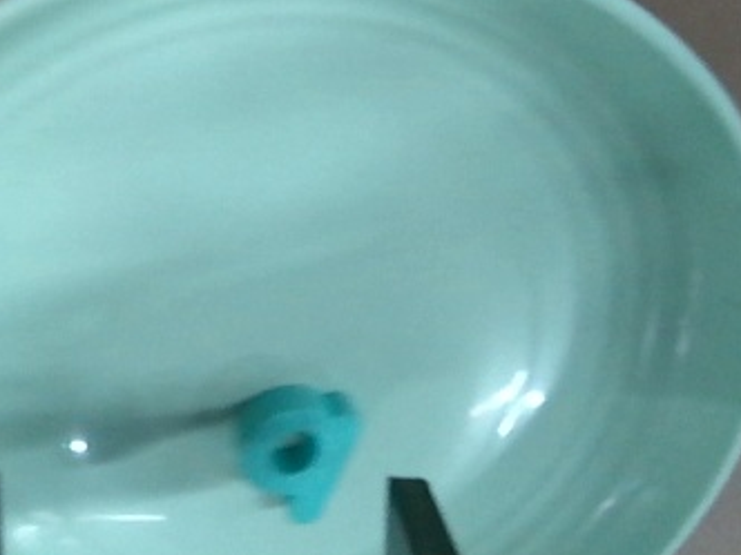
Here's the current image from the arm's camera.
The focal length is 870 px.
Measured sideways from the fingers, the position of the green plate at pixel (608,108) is 0.07 m to the right.
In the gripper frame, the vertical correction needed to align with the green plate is 0.08 m up.
